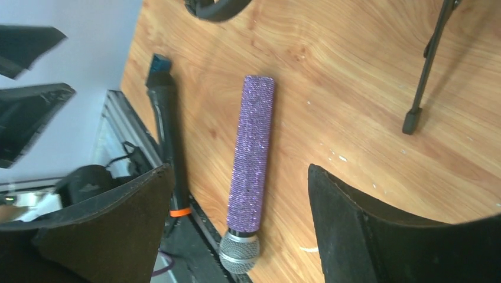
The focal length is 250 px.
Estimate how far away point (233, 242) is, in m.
0.299
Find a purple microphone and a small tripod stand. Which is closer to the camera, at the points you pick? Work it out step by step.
Purple microphone: pixel (238, 247), depth: about 29.6 cm
Small tripod stand: pixel (416, 112), depth: about 19.9 cm
Depths: 19.9 < 29.6
Closer to the camera: small tripod stand
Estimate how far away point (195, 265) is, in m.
0.416
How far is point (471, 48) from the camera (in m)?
0.188
